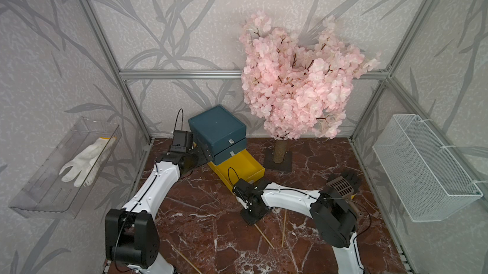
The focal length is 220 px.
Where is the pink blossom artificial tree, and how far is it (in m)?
(298, 93), 0.636 m
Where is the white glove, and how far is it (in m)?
(85, 167), 0.686 m
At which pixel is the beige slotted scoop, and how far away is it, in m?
(341, 188), 0.980 m
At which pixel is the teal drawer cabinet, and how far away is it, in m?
(225, 133), 0.935 m
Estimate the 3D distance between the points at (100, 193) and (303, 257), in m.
0.842
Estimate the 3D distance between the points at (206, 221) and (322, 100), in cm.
65.6
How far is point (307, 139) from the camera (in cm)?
122.6
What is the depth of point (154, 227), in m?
0.468
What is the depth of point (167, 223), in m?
0.916
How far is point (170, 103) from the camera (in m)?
1.099
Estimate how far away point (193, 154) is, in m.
0.769
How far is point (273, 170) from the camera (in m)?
1.080
